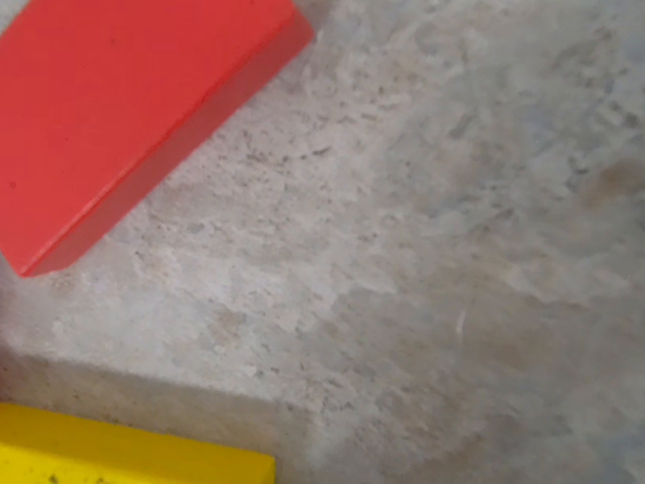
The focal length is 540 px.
[request] Give the depth of point <76, 464> relative to the camera.
A: 9 centimetres B: 5 centimetres
[reply] A
[request] Less than 22 centimetres from the camera: is that where point <158, 198> is?
A: Yes B: No
[reply] A
[request] In three-dimensional space, how far apart are point <250, 150> and point <183, 478>?
A: 2 centimetres B: 8 centimetres C: 5 centimetres D: 3 centimetres
[reply] C
[request] What distance separates point <250, 150> from the camera?
A: 2 centimetres B: 1 centimetre C: 9 centimetres D: 4 centimetres
[reply] C
[request] Can you tell how far point <183, 478> is from the camera?
A: 36 centimetres B: 9 centimetres C: 18 centimetres
[reply] B
[request] Point <13, 281> — depth?
A: 5 centimetres B: 11 centimetres
[reply] B
[request] Check whether the distance from the camera to point <581, 112> exceeds 5 centimetres.
A: Yes B: No
[reply] A
[request] Distance between point <76, 464> and point <13, 281> please
[reply] 4 centimetres.
